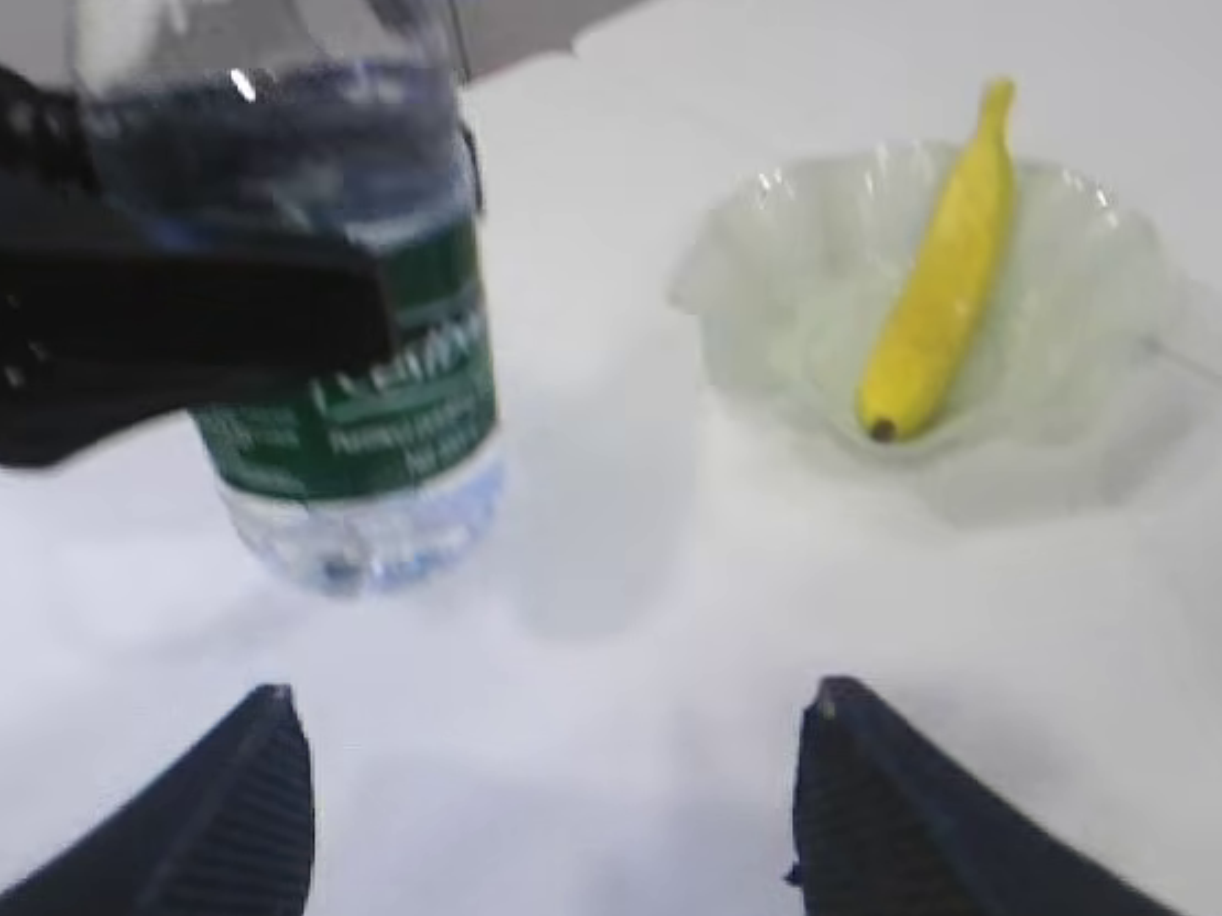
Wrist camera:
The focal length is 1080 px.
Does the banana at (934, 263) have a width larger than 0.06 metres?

no

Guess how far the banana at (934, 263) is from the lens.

Depth: 0.540 metres.

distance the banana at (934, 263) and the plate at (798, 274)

It comes to 0.076 metres.

